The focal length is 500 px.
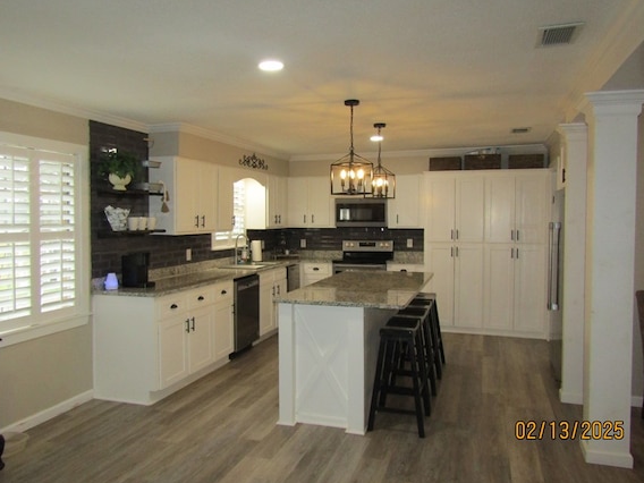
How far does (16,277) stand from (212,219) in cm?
218

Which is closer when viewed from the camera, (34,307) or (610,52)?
(610,52)

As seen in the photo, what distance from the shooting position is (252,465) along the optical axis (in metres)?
3.10

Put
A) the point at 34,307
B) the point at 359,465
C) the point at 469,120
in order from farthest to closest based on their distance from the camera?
the point at 469,120 → the point at 34,307 → the point at 359,465

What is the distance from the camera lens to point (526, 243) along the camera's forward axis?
6210 mm

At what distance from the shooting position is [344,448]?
10.9 feet

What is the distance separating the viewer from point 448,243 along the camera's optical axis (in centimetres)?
649

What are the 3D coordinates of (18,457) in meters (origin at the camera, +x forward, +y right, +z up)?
(3.19, -1.96, -1.40)

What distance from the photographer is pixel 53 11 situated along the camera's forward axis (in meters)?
2.17

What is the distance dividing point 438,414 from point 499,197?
332cm

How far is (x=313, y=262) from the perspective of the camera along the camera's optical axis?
7.00 meters

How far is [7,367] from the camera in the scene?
11.3ft

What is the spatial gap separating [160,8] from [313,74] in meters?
1.19

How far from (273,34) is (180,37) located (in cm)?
48

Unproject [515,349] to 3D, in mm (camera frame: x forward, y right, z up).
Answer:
(5729, 2195, -1230)

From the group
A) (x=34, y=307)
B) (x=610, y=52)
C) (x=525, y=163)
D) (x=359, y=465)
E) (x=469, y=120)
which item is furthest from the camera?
(x=525, y=163)

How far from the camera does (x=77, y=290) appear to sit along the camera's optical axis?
13.3 feet

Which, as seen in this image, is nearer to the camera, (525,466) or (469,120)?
(525,466)

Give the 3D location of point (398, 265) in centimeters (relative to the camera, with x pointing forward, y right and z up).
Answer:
(686, 105, -33)

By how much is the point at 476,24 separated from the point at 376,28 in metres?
0.47

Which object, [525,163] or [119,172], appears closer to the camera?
[119,172]

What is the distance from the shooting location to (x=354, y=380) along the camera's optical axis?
3582mm

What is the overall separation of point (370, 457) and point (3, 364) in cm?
259
